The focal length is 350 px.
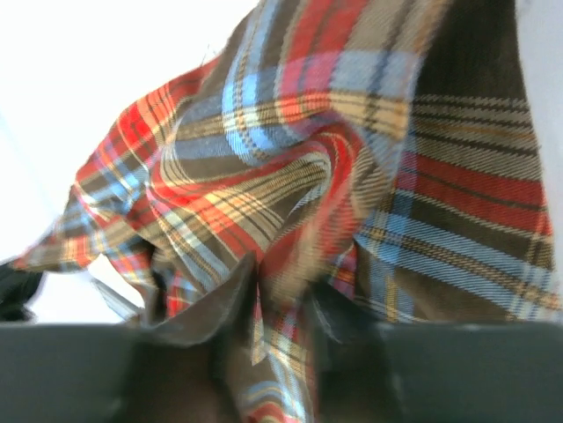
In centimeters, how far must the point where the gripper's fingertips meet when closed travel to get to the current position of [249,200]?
3.6

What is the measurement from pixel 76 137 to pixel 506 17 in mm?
447

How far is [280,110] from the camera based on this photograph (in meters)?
0.084

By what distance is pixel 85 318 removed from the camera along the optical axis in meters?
0.836

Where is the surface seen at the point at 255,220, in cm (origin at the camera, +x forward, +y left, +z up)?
(17.8, 1.3, -0.4)

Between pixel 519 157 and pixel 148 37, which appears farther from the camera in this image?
pixel 148 37

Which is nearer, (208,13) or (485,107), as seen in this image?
(485,107)

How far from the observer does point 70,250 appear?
332 mm

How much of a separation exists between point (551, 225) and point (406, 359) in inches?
4.39

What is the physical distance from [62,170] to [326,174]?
1.785ft

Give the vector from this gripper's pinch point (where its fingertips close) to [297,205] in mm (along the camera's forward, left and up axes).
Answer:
(-2, -10, 24)

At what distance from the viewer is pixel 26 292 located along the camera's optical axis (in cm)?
39.5

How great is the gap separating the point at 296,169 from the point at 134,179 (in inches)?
4.37

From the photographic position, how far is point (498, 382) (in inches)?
1.20

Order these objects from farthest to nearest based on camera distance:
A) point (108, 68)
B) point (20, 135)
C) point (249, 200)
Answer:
point (20, 135), point (108, 68), point (249, 200)

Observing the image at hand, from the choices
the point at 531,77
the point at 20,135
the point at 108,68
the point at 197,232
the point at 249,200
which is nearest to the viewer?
the point at 531,77

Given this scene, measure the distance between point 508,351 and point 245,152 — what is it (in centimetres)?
8.3

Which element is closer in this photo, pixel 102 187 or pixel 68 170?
pixel 102 187

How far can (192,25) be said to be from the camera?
0.191m

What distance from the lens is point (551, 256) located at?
11.2cm

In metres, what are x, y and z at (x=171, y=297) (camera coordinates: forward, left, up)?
(0.275, 0.086, -0.068)

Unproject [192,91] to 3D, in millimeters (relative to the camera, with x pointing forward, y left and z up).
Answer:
(166, 42, 59)

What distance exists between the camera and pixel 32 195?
0.704m

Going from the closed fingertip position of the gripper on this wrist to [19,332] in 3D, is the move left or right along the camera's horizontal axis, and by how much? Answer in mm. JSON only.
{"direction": "left", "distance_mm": 24}

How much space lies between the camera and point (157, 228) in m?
0.206

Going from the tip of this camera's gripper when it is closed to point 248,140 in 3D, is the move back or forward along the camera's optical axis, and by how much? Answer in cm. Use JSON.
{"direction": "back", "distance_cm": 5.3}

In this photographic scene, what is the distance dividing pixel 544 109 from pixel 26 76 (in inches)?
21.52
